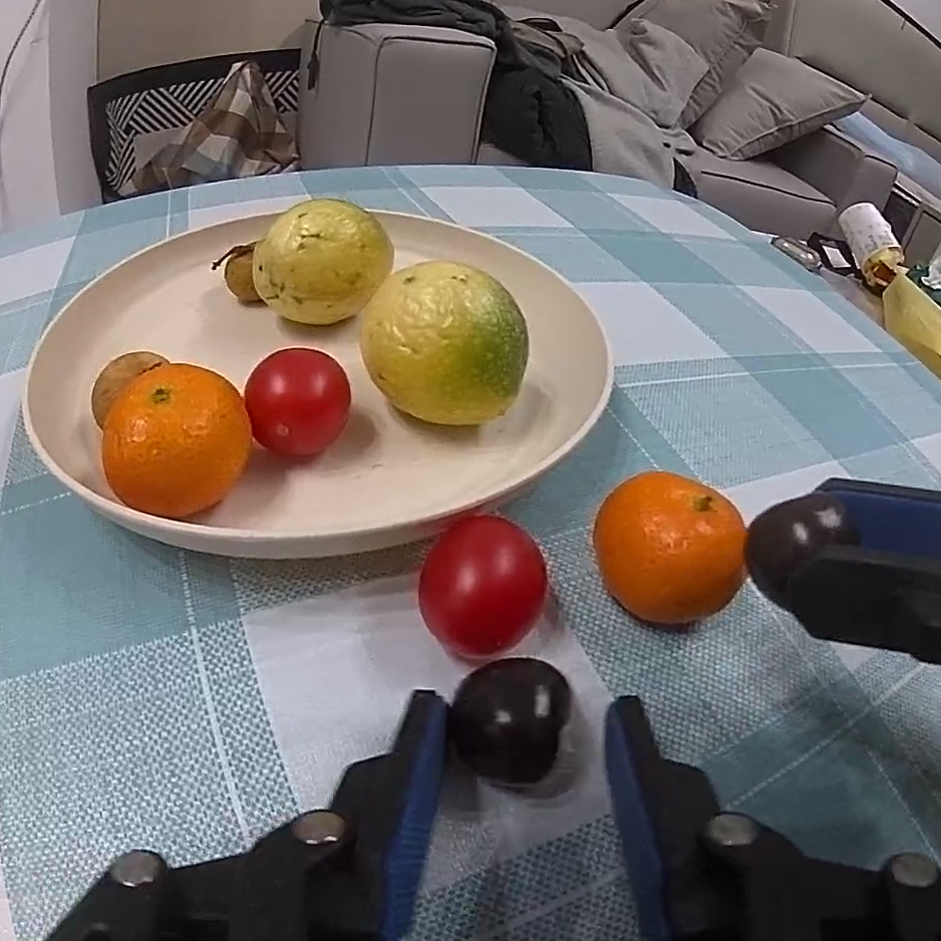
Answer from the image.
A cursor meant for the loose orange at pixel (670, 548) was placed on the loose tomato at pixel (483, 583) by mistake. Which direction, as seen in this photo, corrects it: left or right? right
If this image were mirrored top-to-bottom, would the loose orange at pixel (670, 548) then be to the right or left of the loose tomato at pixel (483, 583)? right
